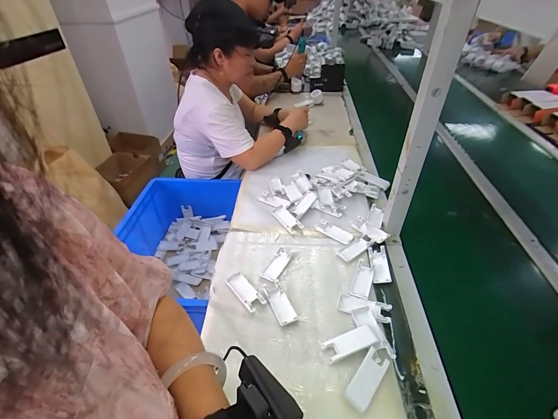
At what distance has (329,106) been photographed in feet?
4.68

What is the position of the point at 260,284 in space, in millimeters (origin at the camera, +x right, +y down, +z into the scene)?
(-41, 167, 648)

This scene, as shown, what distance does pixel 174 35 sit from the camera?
1178mm

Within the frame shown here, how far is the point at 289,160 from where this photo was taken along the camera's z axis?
1058 mm

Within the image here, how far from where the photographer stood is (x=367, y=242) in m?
0.74

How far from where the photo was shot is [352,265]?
0.69 meters

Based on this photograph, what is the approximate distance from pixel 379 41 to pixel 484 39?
0.73 meters

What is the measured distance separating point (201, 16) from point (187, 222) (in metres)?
0.75

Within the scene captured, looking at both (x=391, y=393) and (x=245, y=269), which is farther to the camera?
(x=245, y=269)

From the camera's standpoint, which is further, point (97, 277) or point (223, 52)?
point (223, 52)

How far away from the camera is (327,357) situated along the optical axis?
52.8 cm

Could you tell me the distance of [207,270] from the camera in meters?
1.00

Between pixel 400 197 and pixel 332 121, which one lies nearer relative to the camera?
pixel 400 197

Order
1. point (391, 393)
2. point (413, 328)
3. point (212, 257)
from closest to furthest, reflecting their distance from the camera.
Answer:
point (391, 393) → point (413, 328) → point (212, 257)

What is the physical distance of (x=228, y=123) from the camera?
983mm

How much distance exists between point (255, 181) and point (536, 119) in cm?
130.0

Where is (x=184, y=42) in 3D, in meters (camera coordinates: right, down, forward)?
(-0.383, -0.671, 1.173)

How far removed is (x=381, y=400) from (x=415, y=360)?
0.352 ft

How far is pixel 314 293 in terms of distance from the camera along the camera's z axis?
25.30 inches

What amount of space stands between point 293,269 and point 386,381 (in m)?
0.28

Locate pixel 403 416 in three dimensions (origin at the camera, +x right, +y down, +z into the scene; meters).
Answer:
(0.195, 0.325, 0.465)

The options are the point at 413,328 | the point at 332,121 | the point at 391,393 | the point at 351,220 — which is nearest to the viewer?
the point at 391,393

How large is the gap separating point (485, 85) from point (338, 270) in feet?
6.58
